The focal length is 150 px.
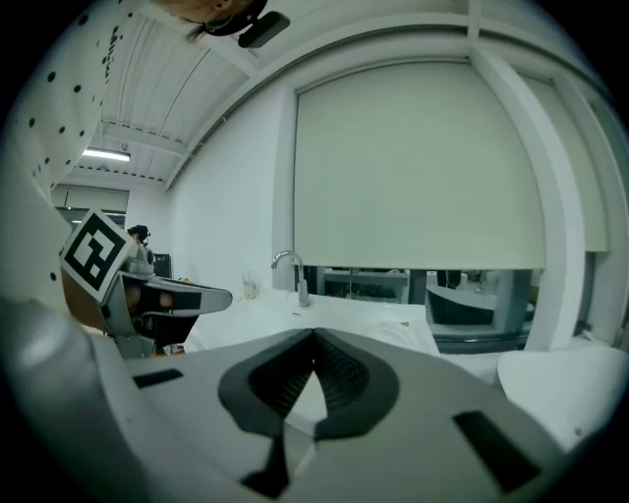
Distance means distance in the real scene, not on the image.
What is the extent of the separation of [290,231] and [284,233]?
5.0 centimetres

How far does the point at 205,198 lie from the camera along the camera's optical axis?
1.150 meters

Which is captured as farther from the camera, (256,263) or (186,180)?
(186,180)

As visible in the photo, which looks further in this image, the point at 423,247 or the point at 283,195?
the point at 283,195

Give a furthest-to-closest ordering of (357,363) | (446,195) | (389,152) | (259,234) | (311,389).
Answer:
(259,234) → (389,152) → (446,195) → (311,389) → (357,363)

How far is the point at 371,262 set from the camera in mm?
648

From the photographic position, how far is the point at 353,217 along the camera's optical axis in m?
0.683

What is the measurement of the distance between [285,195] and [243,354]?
84.3cm

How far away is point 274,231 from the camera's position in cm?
75.3

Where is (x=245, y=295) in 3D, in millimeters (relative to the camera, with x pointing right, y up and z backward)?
(-361, -219, -693)

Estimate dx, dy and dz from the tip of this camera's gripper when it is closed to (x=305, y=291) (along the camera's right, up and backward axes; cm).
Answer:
(-3.6, -9.8, -45.3)

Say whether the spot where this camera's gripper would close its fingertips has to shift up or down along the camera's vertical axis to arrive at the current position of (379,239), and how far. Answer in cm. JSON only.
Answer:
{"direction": "up", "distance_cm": 11.1}

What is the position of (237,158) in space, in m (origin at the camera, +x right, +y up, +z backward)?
(-0.590, 0.702, -0.920)

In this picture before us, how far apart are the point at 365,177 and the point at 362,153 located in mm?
135

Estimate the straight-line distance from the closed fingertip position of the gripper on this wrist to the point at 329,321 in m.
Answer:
0.418

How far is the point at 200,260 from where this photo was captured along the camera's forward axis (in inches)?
46.24

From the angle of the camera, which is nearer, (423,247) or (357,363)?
(357,363)

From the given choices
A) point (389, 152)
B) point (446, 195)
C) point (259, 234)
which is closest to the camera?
point (446, 195)

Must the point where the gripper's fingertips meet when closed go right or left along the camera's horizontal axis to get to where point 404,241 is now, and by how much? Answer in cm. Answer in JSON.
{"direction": "right", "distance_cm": 38.2}

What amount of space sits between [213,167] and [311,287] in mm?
1408

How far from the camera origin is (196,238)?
124.4 cm

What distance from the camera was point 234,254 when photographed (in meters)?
0.890

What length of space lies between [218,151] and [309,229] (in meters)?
1.265

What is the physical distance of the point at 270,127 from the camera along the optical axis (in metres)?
0.767

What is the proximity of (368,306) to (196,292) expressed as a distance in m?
0.518

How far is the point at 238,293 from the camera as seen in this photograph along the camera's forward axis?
73.9cm

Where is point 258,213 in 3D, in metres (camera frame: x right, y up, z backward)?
(-0.321, 0.217, -0.783)
